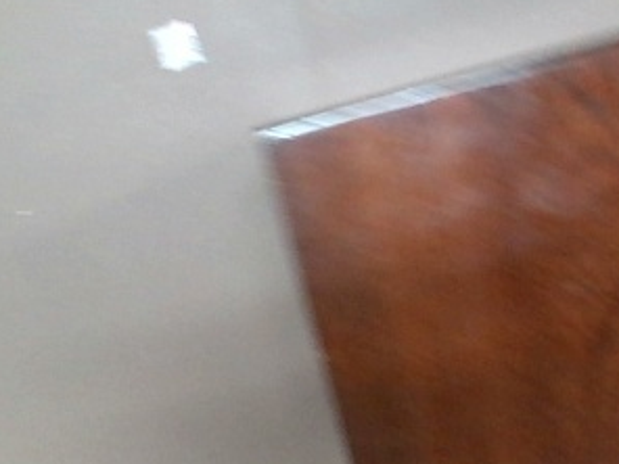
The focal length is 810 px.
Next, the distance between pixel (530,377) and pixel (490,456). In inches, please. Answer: 1.8 in
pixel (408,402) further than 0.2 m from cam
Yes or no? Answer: Yes
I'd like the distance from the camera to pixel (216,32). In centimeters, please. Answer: 57.9 cm
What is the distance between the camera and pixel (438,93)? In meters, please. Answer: 0.377 m
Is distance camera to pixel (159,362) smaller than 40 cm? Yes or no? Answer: No
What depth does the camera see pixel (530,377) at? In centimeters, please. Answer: 39.4 cm
